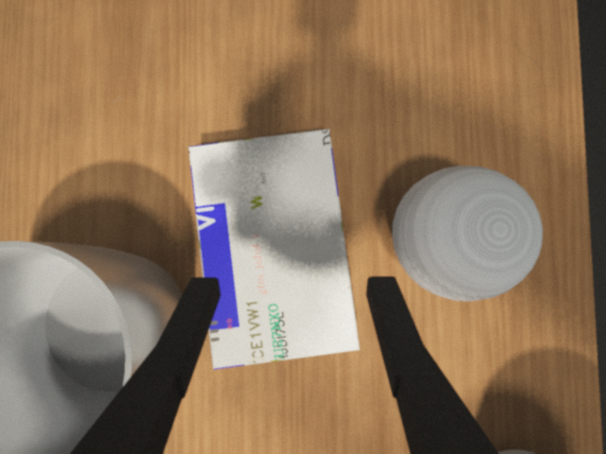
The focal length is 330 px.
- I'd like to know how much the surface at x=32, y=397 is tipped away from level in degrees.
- 85°
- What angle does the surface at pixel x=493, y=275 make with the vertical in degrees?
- 53°
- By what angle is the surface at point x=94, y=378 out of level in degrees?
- 0°
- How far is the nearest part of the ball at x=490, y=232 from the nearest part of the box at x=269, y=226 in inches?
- 1 inch
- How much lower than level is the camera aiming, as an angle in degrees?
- 86°
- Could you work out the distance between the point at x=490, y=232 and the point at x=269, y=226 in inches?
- 4 inches
